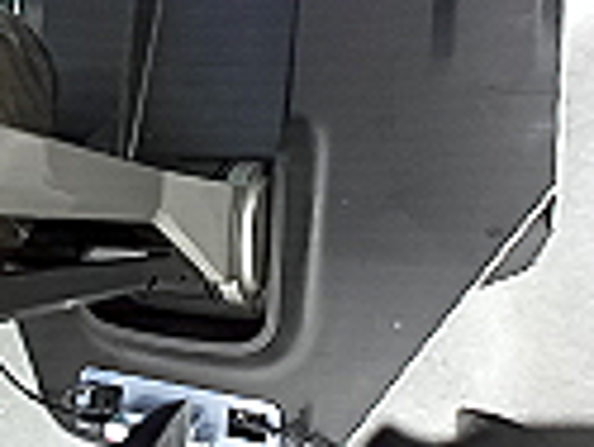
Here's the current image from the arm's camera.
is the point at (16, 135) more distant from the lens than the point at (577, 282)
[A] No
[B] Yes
[A] No
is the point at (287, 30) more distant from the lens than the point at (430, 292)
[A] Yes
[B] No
[A] Yes
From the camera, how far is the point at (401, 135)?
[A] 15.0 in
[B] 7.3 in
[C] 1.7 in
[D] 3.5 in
[A] 15.0 in
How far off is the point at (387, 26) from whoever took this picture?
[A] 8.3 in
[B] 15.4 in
[B] 15.4 in
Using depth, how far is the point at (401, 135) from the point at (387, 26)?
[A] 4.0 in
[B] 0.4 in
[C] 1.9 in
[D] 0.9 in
[A] 4.0 in
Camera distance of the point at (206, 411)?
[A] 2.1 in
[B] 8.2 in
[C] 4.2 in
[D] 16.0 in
[D] 16.0 in
